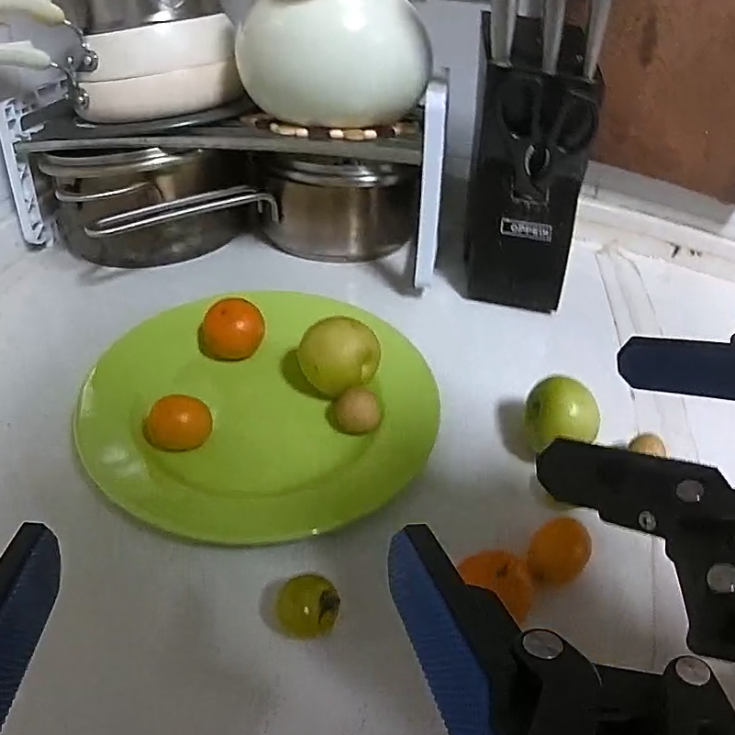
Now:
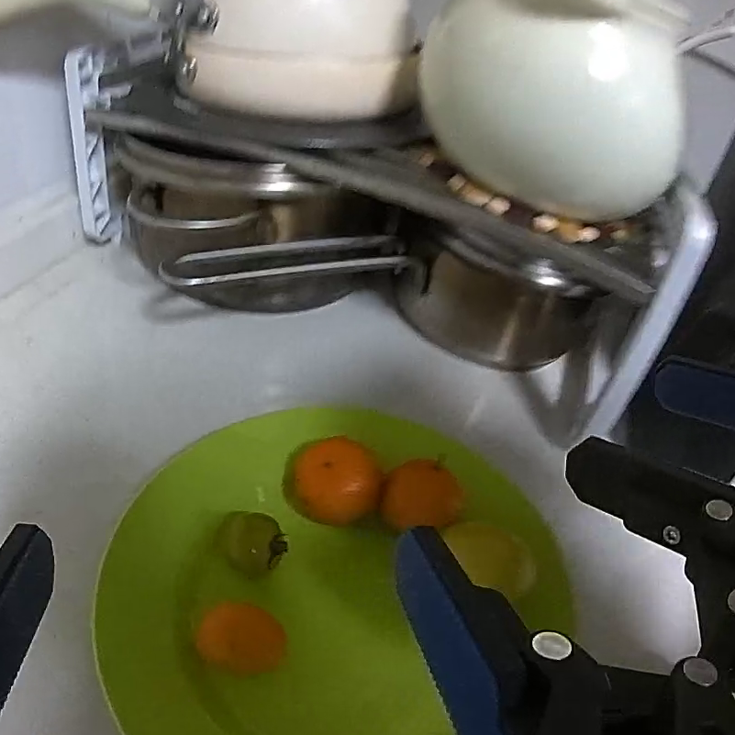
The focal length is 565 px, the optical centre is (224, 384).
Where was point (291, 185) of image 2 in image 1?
[166, 159]
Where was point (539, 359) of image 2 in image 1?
[382, 245]
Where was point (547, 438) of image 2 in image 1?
[398, 294]
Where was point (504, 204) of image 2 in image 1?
[306, 130]
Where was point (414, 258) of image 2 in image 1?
[266, 193]
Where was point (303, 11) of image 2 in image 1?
[155, 42]
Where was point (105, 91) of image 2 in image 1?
[25, 130]
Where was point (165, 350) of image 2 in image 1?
[101, 300]
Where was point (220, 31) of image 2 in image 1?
[100, 69]
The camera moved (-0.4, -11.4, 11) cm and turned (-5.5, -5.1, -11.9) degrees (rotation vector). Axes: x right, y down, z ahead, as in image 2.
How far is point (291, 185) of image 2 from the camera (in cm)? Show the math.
Match in image 1: (166, 159)
Lens distortion: too large to triangulate
Estimated depth ≈ 30.6 cm
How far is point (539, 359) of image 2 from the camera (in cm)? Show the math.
Match in image 1: (382, 245)
Lens distortion: too large to triangulate
Estimated depth ≈ 34.7 cm
